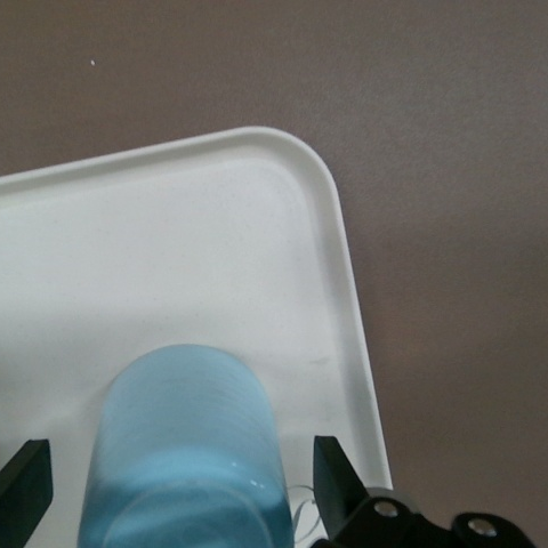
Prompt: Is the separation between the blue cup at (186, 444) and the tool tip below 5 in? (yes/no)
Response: Yes

